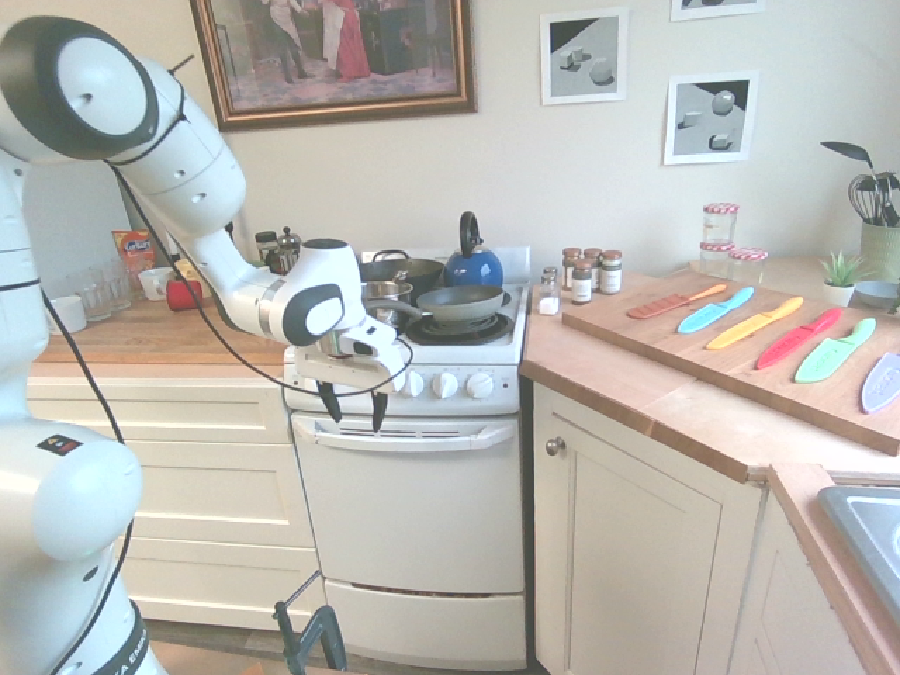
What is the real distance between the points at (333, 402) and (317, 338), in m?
0.237
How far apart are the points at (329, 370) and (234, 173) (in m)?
0.401
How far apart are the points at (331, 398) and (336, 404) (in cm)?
2.4
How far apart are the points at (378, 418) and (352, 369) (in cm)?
10.5
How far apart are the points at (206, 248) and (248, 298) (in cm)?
8.7
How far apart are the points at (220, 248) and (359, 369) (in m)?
0.282
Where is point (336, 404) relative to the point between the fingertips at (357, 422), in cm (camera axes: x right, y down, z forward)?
-3.8, -3.3, 0.0
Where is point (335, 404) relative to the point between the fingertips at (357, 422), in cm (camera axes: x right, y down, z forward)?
-3.9, -3.3, -0.4
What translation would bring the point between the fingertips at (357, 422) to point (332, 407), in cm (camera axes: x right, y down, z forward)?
-4.3, -2.9, -1.2
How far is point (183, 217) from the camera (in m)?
0.584
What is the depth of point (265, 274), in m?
0.785
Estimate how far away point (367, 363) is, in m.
0.885
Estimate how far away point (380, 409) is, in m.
0.940
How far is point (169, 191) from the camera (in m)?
0.557
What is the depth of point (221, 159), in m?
0.578
